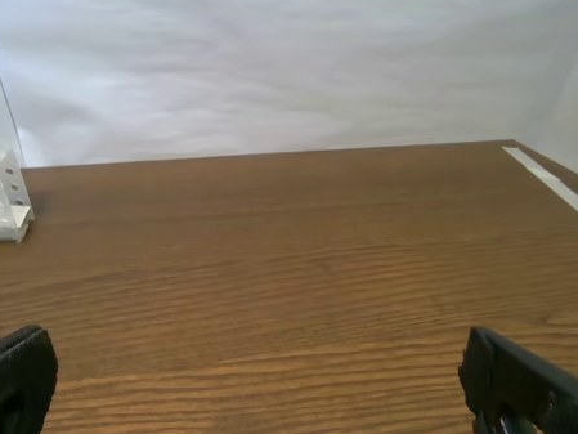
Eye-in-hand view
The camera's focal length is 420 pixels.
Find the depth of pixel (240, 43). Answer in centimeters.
55.4
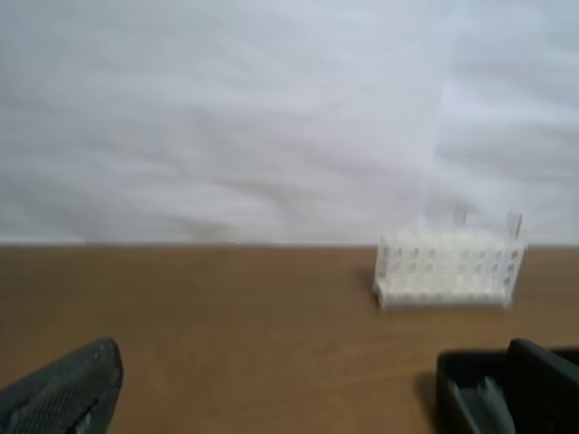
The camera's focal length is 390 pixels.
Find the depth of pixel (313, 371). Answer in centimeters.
39.3
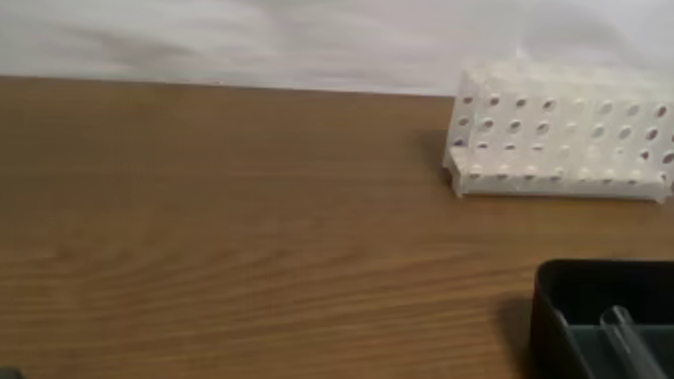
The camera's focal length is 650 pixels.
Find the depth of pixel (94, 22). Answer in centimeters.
58.7
